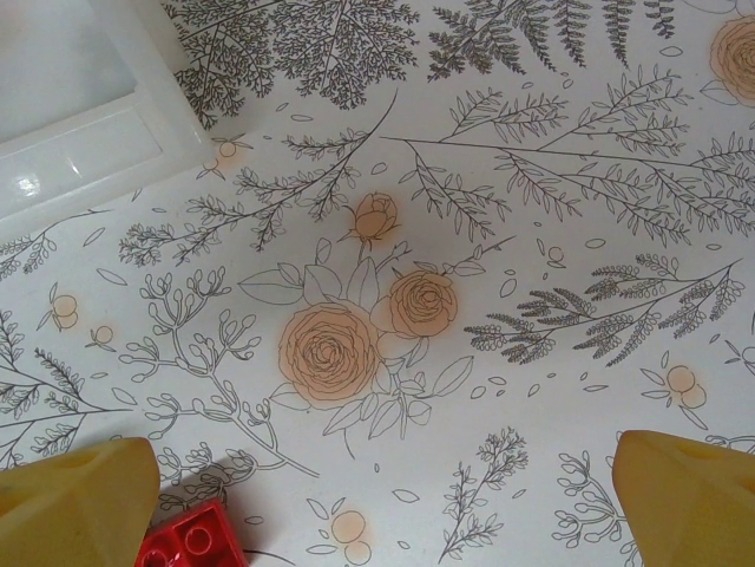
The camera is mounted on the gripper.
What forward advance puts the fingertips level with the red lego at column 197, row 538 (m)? 0.033 metres
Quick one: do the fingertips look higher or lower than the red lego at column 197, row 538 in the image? higher
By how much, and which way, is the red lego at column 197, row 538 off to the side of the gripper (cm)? left by 6.2 centimetres
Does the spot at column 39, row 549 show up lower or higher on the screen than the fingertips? lower
